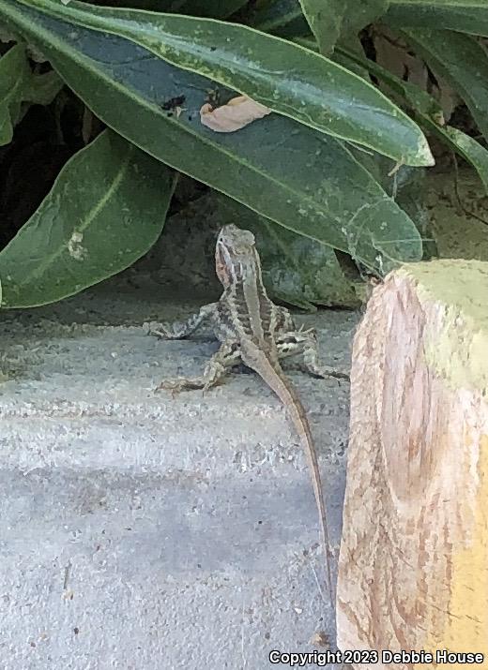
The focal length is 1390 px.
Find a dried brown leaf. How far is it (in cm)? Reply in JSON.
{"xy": [232, 114], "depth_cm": 41.5}
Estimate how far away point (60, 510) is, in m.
0.371
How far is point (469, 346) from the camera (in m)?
0.294
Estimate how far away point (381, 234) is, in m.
0.404
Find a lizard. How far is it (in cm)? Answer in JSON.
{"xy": [256, 345], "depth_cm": 42.8}
